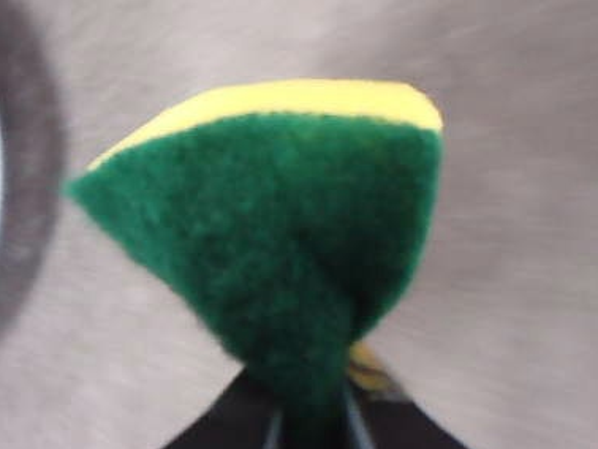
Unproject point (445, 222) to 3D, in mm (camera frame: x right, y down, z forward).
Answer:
(47, -1, 229)

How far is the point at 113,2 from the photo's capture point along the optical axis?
0.238 metres

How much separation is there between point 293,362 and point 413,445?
0.81 inches

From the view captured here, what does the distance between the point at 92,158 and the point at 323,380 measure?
15.4cm

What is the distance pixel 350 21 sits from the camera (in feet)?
0.778

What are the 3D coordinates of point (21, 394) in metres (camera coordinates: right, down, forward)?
(-0.086, 0.053, 0.224)

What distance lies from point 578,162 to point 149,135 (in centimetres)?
17.1

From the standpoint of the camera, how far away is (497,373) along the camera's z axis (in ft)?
0.733

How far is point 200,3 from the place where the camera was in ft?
0.782

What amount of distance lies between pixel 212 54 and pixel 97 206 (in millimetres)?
143

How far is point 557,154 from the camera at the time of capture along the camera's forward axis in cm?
23.2

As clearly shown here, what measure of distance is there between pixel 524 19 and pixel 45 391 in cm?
19.6

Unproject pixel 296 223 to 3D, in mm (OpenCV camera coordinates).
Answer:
(0, 0, 100)

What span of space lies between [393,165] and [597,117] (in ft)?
0.524

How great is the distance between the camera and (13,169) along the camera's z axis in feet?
0.763

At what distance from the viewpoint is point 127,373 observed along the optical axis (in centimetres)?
22.5

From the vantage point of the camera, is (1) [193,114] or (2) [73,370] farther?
(2) [73,370]

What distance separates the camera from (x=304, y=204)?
0.327ft

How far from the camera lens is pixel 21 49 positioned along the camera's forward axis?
0.237 m

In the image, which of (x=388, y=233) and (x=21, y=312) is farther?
(x=21, y=312)

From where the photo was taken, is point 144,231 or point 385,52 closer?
point 144,231
